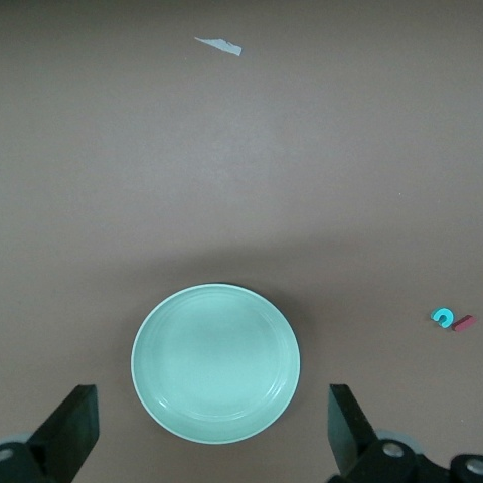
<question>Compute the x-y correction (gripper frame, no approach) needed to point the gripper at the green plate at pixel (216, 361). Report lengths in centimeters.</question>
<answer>1.7cm left and 10.6cm down</answer>
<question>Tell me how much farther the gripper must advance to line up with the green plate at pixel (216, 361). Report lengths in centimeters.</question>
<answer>30.4cm</answer>
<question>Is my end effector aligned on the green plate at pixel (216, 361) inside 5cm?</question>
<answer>no</answer>
